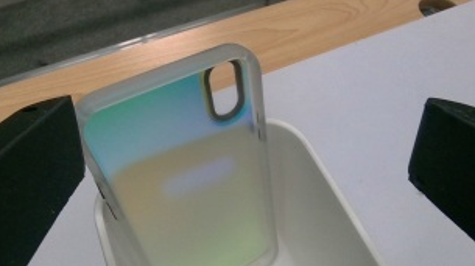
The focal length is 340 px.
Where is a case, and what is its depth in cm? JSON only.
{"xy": [176, 151], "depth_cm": 14.4}
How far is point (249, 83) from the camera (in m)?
0.142
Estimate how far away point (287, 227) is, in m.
0.202
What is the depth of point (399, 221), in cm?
23.6
